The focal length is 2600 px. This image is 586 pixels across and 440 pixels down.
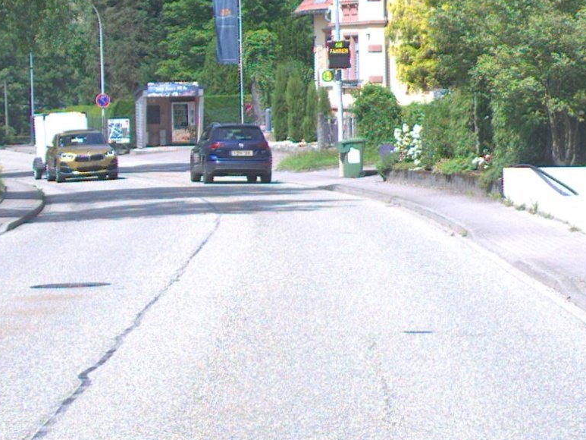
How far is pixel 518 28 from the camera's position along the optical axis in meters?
46.6

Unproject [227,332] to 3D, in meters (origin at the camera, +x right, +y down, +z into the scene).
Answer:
(-0.49, 0.84, 19.47)

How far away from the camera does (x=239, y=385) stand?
611 inches

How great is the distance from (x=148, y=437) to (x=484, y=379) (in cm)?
340

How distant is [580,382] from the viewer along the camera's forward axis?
611 inches

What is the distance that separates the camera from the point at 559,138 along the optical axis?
48.7m

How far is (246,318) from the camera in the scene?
20.9 meters

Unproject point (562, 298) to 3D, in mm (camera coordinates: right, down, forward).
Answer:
(2395, 695, 23019)

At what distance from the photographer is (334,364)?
54.9ft

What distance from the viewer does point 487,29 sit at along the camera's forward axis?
5088cm

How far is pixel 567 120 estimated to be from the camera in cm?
4733

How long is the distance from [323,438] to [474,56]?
128 feet

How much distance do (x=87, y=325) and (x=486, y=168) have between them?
3406 centimetres

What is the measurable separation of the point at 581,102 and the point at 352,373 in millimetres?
30674

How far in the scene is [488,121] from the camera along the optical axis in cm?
5532

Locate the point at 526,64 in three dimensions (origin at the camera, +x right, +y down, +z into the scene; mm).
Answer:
(4178, -2764, 46372)
